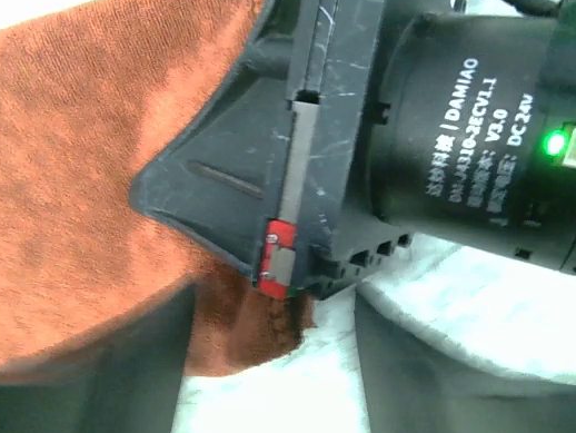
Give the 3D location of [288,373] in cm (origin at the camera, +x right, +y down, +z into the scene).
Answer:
(0.0, 7.5, 20.6)

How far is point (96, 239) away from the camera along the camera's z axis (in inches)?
7.28

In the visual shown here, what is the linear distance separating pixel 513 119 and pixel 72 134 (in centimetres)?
15.9

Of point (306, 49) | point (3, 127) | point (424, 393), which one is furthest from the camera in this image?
point (3, 127)

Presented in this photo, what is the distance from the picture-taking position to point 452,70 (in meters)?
0.095

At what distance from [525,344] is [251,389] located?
136mm

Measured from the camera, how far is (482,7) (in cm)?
17.8

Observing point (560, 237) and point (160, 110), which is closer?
point (560, 237)

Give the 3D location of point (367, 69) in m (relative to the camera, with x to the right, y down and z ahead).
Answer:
(0.017, -0.031, 0.092)

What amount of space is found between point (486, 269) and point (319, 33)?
147 mm

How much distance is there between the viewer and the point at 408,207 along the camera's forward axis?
0.105 metres

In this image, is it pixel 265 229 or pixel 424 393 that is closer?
pixel 424 393

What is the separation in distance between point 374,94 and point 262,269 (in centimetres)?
5.1

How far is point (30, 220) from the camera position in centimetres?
18.1

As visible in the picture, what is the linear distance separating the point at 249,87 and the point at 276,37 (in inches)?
0.75

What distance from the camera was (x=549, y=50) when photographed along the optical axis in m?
0.087

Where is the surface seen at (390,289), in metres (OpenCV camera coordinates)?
(0.048, 0.034, 0.200)

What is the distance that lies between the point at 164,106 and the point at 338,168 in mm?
104

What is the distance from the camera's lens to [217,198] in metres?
0.147

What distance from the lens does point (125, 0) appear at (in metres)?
0.167

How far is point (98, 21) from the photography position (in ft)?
0.551

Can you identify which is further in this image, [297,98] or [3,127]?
[3,127]

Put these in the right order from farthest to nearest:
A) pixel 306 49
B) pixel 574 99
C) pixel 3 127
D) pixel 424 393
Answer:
pixel 3 127 > pixel 306 49 > pixel 574 99 > pixel 424 393
